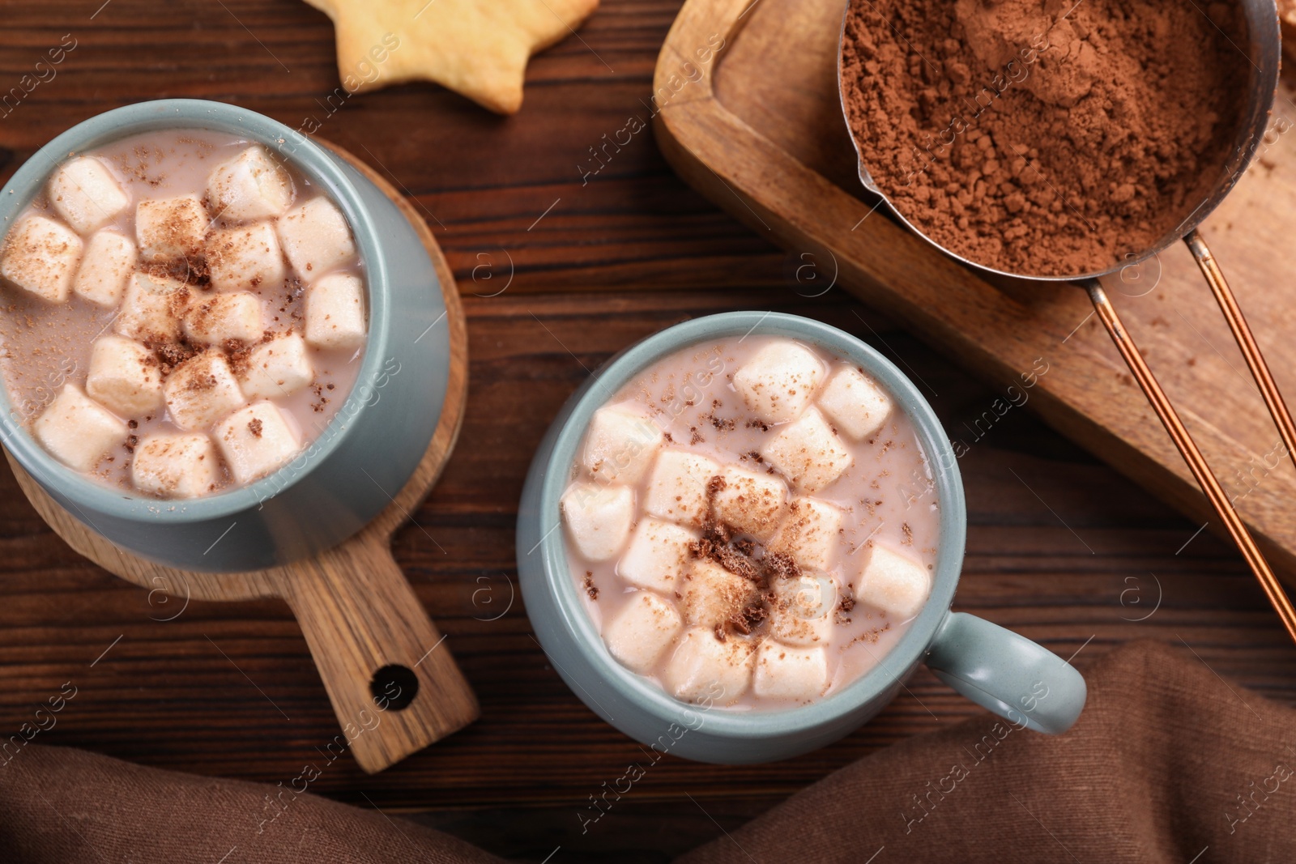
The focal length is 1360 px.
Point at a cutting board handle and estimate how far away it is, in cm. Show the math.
Position in the image: (377, 652)
Opposite edges: (328, 551), (424, 745)
Size in pixels = sqrt((424 - 328)^2 + (745 - 551)^2) = 216 px
Physical size ≈ 5.6 cm
Distance = focal length * physical size / size in pixels = 1360 * 5.6 / 216 = 35.3 cm
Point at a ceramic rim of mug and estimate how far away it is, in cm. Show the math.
Position in the image: (943, 487)
Opposite edges: (573, 410), (935, 631)
Size in pixels = sqrt((935 - 573)^2 + (631 - 410)^2) = 424 px
Physical size ≈ 9.2 cm
Distance = focal length * physical size / size in pixels = 1360 * 9.2 / 424 = 29.5 cm
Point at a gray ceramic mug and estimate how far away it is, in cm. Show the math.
Position in the image: (840, 712)
Opposite edges: (522, 507), (1085, 693)
Size in pixels = sqrt((1085 - 522)^2 + (693 - 507)^2) = 593 px
Physical size ≈ 12.8 cm
Distance = focal length * physical size / size in pixels = 1360 * 12.8 / 593 = 29.4 cm
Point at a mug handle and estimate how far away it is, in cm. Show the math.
Position in the image: (1008, 674)
Opposite edges: (936, 635), (1079, 712)
Size in pixels = sqrt((1079 - 936)^2 + (712 - 635)^2) = 162 px
Physical size ≈ 3.4 cm
Distance = focal length * physical size / size in pixels = 1360 * 3.4 / 162 = 28.5 cm
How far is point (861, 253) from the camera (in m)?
0.349
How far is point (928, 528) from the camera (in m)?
0.300
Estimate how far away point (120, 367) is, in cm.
29.1
